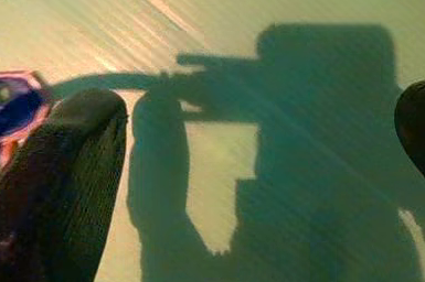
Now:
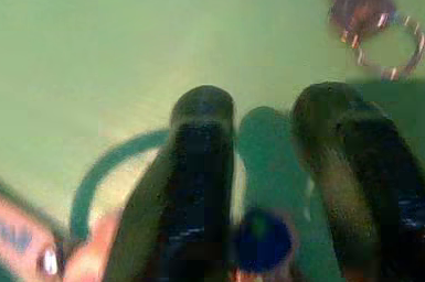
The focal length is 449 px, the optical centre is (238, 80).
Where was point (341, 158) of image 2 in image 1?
on the gripper
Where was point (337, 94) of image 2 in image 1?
on the gripper
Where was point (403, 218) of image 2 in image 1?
on the gripper
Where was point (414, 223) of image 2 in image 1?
on the gripper
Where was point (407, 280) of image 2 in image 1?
on the gripper
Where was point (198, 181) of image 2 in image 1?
on the gripper
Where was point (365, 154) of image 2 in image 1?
on the gripper
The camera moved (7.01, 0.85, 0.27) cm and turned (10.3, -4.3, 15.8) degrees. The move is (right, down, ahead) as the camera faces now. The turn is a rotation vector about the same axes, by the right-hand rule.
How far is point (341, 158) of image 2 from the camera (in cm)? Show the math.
Same point in image 1: it moves with the camera, so can't triangulate
Depth by eye: about 7.2 cm
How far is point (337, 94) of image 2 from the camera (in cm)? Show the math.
Same point in image 1: it moves with the camera, so can't triangulate
Depth by eye: about 9.4 cm
